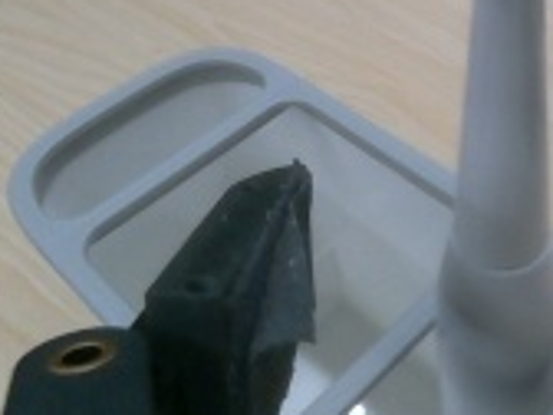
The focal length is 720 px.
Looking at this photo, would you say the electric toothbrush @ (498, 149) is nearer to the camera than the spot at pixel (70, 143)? yes
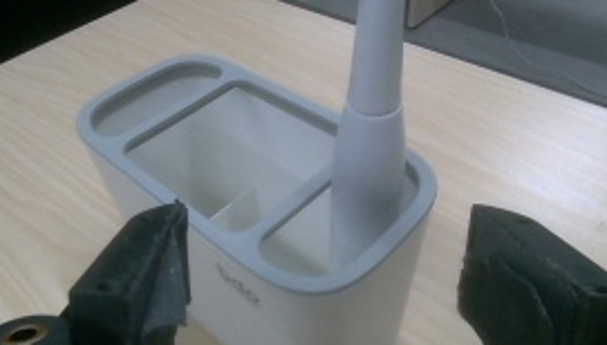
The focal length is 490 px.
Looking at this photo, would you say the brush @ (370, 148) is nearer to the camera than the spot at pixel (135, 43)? yes
